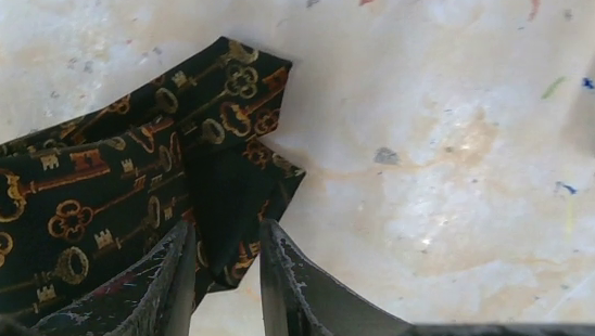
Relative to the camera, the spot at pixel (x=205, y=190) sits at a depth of 16.3cm.
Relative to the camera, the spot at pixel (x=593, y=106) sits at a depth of 15.8cm.
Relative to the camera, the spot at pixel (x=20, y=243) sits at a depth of 10.1cm.
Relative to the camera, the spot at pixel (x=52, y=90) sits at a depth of 17.2cm.
